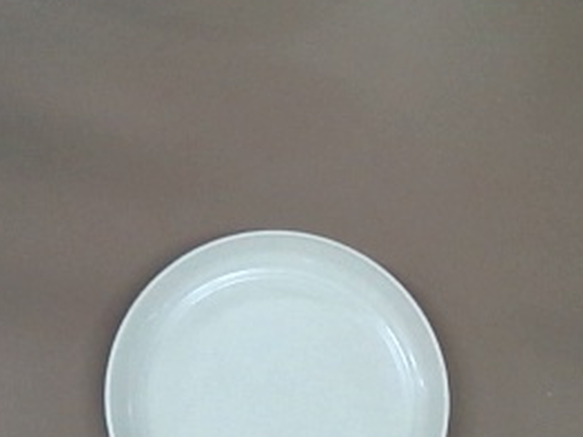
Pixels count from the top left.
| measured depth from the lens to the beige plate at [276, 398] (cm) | 50.5 |
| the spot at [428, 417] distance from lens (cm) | 49.6 |
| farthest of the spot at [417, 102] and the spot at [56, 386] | spot at [417, 102] |
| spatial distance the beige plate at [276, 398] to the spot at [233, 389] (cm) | 2.6 |
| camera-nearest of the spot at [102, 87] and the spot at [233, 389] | spot at [233, 389] |
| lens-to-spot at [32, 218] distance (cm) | 54.0 |
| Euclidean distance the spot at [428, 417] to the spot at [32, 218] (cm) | 27.4 |
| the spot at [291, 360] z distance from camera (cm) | 51.6 |
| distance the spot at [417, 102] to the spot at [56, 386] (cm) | 30.6 |
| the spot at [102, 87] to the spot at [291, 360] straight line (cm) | 22.5 |
